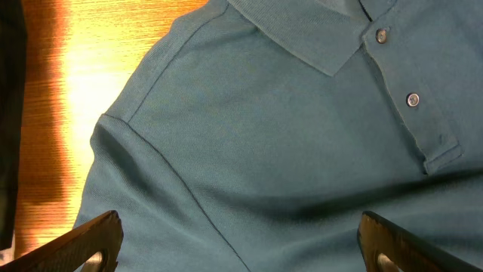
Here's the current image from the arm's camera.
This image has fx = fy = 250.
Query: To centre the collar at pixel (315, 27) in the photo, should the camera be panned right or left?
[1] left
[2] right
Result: 2
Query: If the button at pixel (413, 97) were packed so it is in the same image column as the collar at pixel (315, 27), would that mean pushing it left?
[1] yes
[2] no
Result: 1
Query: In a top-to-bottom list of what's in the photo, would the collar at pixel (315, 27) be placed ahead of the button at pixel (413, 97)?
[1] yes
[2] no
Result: 1
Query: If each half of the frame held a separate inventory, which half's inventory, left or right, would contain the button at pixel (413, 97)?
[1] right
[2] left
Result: 1
